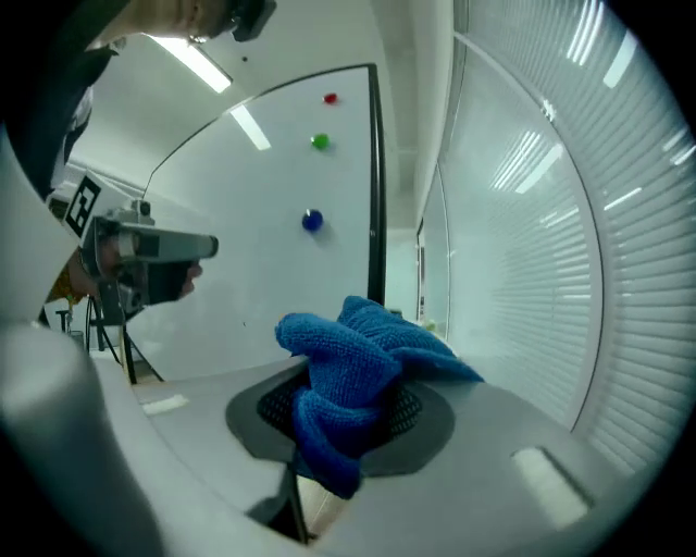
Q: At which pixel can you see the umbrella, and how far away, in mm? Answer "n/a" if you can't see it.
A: n/a
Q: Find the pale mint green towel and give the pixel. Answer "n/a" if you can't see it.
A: n/a
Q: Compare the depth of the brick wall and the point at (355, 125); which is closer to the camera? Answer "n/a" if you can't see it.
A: n/a
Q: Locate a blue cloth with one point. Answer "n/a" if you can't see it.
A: (353, 374)
